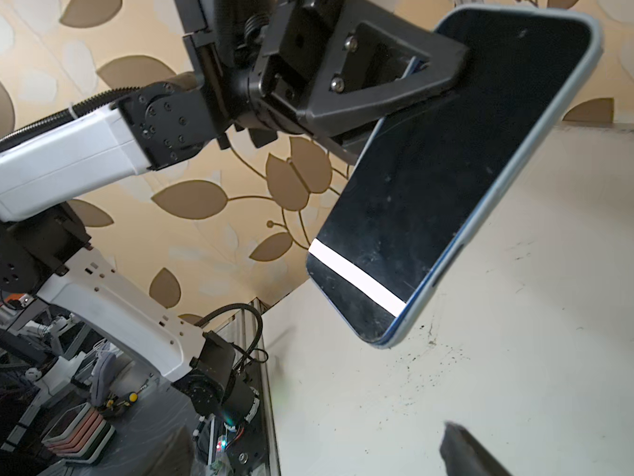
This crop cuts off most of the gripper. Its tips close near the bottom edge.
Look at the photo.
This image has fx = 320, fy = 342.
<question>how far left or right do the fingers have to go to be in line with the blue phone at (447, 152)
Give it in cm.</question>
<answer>Best guess: 6.2 centimeters to the right.</answer>
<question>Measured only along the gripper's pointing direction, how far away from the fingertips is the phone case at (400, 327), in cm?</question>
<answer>6.2 centimeters more.</answer>
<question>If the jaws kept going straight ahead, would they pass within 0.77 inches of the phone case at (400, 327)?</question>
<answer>no</answer>
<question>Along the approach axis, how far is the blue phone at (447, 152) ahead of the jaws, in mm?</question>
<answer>Approx. 92 millimeters.</answer>
